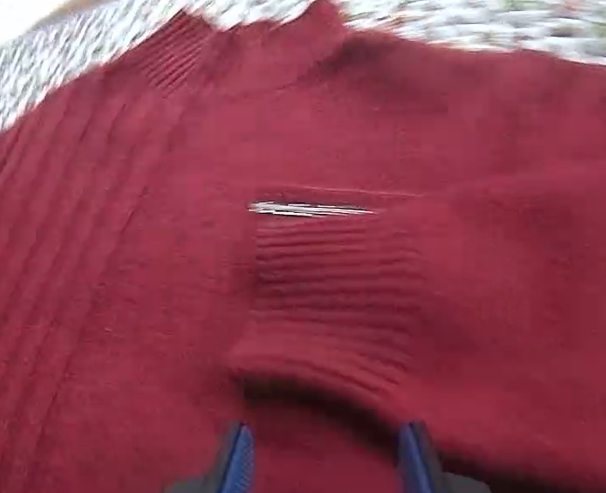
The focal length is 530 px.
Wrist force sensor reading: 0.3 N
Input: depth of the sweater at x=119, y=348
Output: Its depth is about 20.8cm.
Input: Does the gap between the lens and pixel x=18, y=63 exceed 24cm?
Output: Yes
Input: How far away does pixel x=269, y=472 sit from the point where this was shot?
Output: It's about 16.5cm away.
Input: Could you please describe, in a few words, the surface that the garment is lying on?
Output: A speckled white and grey surface
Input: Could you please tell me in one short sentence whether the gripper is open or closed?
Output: The gripper is open.
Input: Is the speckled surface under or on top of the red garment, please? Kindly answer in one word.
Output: Under
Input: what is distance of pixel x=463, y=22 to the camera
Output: The camera is 26.7cm from pixel x=463, y=22.
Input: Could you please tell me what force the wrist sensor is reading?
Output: 0.3 N
